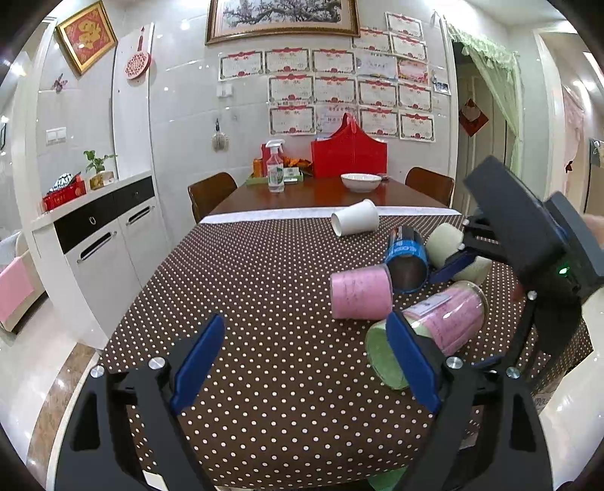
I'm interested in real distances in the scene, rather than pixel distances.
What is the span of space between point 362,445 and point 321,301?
0.662ft

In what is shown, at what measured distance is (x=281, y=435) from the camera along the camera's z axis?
15.0 cm

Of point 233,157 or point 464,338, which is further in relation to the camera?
point 233,157

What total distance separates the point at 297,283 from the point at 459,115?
2.691m

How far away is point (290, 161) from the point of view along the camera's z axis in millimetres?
1261

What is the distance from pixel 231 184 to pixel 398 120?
1.122 m

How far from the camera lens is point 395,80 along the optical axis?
111.5 centimetres

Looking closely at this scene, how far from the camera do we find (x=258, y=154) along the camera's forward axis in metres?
1.329

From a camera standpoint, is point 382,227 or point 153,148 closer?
point 382,227

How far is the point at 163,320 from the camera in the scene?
0.272 meters

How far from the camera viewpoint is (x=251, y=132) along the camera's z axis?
1.263 m

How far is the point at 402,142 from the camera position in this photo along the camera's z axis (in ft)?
4.325

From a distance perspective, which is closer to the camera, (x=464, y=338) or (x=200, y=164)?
(x=464, y=338)

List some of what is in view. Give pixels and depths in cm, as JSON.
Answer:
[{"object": "pale cup", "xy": [446, 243], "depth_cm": 31.9}, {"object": "pink cup", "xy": [360, 292], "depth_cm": 24.9}, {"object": "white paper cup", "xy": [355, 217], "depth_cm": 47.7}, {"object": "spray bottle", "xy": [275, 168], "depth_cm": 88.8}, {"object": "dotted tablecloth", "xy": [264, 302], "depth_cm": 31.4}, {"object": "blue-banded metal cup", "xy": [407, 264], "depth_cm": 30.5}]

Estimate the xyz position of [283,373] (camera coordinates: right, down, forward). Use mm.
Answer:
(-20, 122, 212)

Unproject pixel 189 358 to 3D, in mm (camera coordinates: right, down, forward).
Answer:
(-45, 41, 76)

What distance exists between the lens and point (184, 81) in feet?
3.449

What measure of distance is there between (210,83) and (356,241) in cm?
139.3
